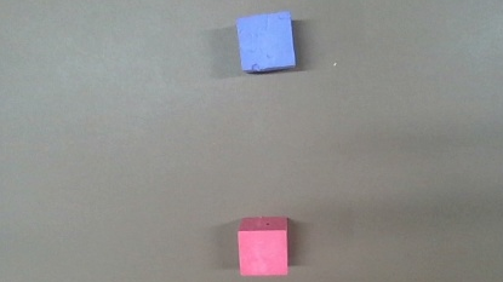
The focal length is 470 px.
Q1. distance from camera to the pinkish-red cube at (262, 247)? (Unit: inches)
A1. 23.0 inches.

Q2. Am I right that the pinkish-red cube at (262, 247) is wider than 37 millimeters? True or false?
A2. True.

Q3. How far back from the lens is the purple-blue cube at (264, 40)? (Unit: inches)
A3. 20.7 inches.

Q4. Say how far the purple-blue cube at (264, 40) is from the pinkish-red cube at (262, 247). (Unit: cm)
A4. 24.5 centimeters.

